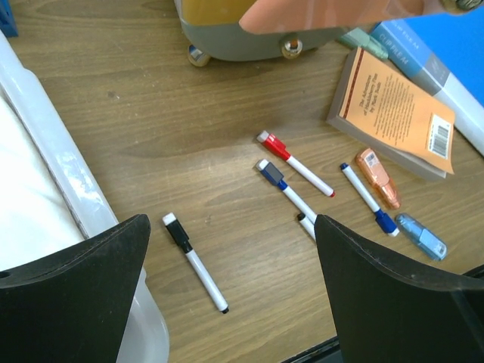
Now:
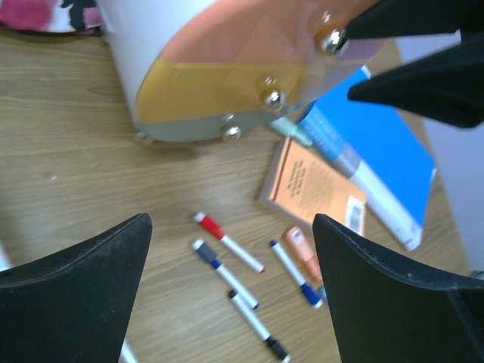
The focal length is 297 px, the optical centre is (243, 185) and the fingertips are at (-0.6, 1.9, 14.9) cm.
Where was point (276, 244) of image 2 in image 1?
[347, 168]
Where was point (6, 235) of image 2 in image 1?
[82, 152]
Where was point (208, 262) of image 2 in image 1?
[274, 183]
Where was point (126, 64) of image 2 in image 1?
out of view
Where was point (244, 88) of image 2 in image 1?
out of view
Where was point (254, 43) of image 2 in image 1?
out of view
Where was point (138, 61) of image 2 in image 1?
out of view
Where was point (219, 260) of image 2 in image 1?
[286, 182]
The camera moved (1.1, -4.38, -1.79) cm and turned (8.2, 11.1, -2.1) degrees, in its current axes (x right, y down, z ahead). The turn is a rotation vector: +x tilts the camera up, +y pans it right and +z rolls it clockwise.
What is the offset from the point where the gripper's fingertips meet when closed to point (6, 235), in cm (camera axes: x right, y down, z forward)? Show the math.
Match in image 1: (82, 152)
Lens distortion: small
With the camera's turn undone = (82, 152) rotated by (-8.2, -11.1, 2.1) degrees = (0, 185)
Disparity in y = 185 - 235 = -50 px
Pixels from centre = 185 - 185 = 0 px
Depth = (focal length * move down - pixels from centre * move ahead) / disparity = (297 * (-4.38) - 0 * (-1.79)) / (-50) = (-1300.86 - 0) / (-50) = -1300.86 / (-50) = 26.0 cm
Right of the camera: about -21.1 cm
Down from the camera: about 4.5 cm
Offset = (right, down, depth) - fingertips = (-21.1, 4.5, 26.0) - (-0.6, 1.9, 14.9) = (-20.5, 2.6, 11.1) cm
Between the fingers? no
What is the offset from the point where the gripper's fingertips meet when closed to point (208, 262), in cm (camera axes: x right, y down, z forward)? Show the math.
Match in image 1: (274, 183)
Lens distortion: small
With the camera's turn undone = (274, 183) rotated by (-8.2, -11.1, 2.1) degrees = (215, 226)
Disparity in y = 226 - 262 = -36 px
Pixels from centre = 226 - 185 = 41 px
Depth = (focal length * move down - pixels from centre * move ahead) / disparity = (297 * (-4.38) - 41 * (-1.79)) / (-36) = (-1300.86 - (-73.39)) / (-36) = -1227.47 / (-36) = 34.1 cm
Right of the camera = (x - centre x) * depth / focal length = (208 - 243) * 34.1 / 297 = -4.0 cm
Down from the camera = (y - centre y) * depth / focal length = (262 - 185) * 34.1 / 297 = 8.8 cm
Offset = (right, down, depth) - fingertips = (-4.0, 8.8, 34.1) - (-0.6, 1.9, 14.9) = (-3.4, 6.9, 19.2) cm
Between the fingers? no
